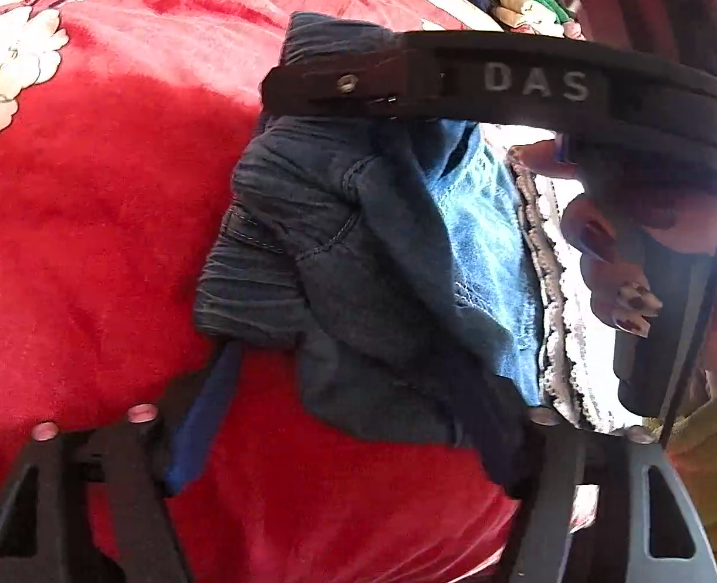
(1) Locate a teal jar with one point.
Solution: There isn't a teal jar in this view.
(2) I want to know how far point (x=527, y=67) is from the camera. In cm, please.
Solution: 5.1 cm.
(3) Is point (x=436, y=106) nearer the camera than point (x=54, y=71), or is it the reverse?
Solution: Point (x=436, y=106).
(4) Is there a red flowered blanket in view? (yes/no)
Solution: Yes.
